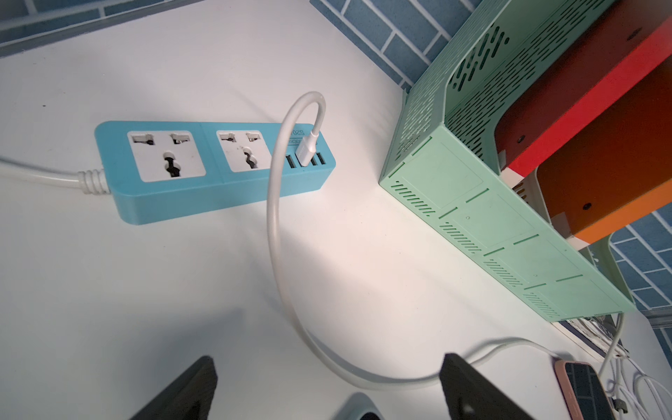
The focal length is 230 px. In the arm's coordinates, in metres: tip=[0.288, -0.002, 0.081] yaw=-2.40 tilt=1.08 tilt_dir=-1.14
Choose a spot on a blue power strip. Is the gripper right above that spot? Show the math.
Blue power strip: pixel (203, 196)
Spot straight below the gripper: (273, 362)
Error right in the picture ≈ -0.063 m
Error up in the picture ≈ 0.087 m
Picture right, in the arm's axes = (cos(yaw), sin(yaw)) = (cos(-2.40), sin(-2.40)) = (-0.737, -0.675)
Picture up, in the arm's axes = (-sin(yaw), cos(yaw)) = (0.675, -0.737)
Move = error right · picture right + error up · picture up = -0.063 · (-0.737, -0.675) + 0.087 · (0.675, -0.737) = (0.105, -0.022) m
Goal = tip + move = (0.288, -0.002) + (0.105, -0.022) = (0.393, -0.024) m
Length of the move = √(0.105² + (-0.022)²) = 0.107 m
Lined up (within 0.02 m)? 0.107 ≥ 0.02, so no
